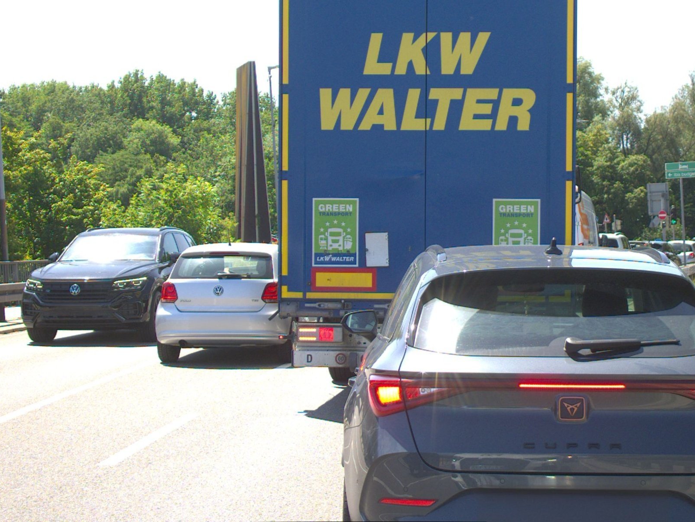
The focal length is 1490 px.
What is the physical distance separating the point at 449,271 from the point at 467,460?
0.88m

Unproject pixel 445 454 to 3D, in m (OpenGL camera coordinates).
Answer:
(0.35, -0.69, -5.33)

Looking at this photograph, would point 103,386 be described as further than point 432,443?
Yes

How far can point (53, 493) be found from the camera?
8.83 m

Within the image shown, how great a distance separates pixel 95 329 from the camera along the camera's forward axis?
70.8ft

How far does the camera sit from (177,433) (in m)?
11.5

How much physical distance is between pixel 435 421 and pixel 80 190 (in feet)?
144

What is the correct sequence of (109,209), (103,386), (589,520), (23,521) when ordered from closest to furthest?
(589,520) < (23,521) < (103,386) < (109,209)

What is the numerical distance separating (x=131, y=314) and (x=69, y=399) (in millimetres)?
7722

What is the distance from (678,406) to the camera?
5.32 meters

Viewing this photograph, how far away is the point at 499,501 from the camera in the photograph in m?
5.26

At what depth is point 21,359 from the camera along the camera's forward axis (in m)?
18.6

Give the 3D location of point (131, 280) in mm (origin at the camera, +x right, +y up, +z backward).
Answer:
(-3118, -283, -21558)

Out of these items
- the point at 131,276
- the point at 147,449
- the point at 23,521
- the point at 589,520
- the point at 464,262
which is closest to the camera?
the point at 589,520

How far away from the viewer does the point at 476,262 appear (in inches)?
250

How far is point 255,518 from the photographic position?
8076 mm

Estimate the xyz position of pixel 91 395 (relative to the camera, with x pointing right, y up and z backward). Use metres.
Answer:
(-2.46, -1.28, -14.30)

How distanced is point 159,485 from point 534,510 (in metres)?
4.28

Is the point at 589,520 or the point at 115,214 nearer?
the point at 589,520

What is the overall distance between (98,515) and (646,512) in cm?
382

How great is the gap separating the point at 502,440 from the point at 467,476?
0.19 metres

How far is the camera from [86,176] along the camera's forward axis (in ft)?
158

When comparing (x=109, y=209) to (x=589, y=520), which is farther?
(x=109, y=209)
